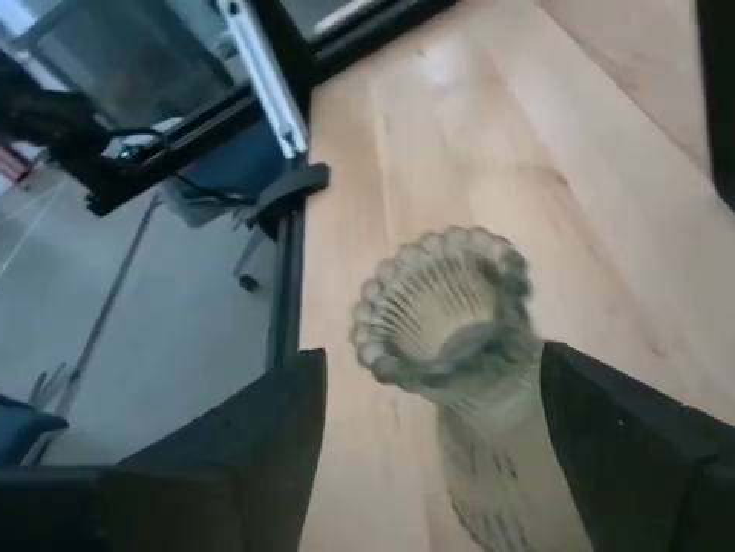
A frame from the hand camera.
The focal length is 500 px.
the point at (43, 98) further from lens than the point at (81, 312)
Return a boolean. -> False
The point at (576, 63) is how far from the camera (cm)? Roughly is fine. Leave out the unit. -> 28
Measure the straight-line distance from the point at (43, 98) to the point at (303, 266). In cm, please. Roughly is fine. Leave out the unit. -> 36
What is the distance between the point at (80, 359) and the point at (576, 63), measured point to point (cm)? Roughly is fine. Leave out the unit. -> 251
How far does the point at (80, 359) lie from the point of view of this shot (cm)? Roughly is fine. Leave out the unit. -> 229
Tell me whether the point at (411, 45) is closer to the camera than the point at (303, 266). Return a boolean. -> False
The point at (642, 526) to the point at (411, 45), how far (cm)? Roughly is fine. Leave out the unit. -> 42
